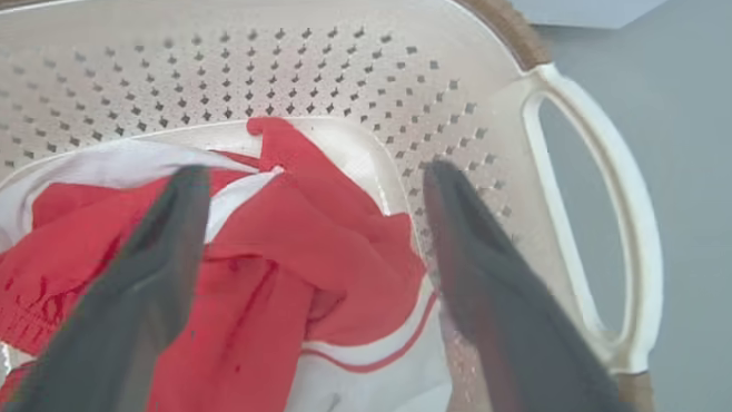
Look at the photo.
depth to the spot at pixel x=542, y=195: 247 millimetres.
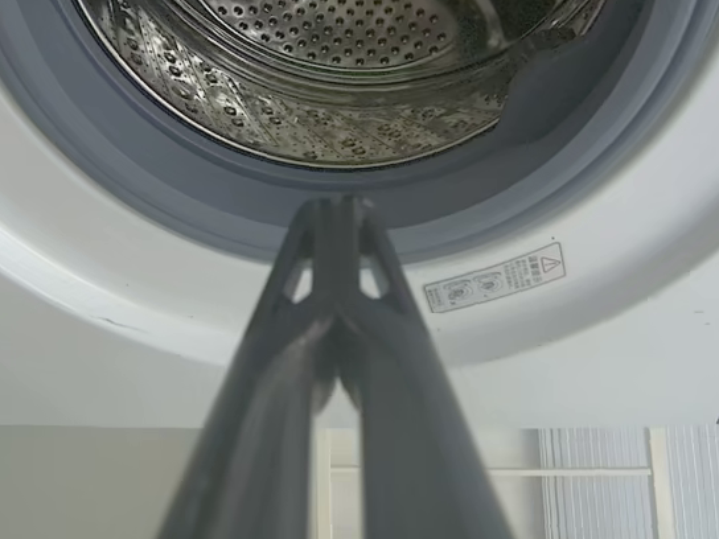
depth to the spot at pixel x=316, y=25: 677 millimetres.
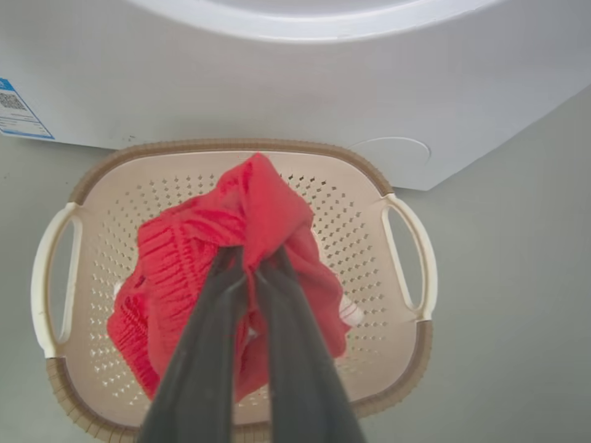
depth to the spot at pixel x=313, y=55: 246 millimetres.
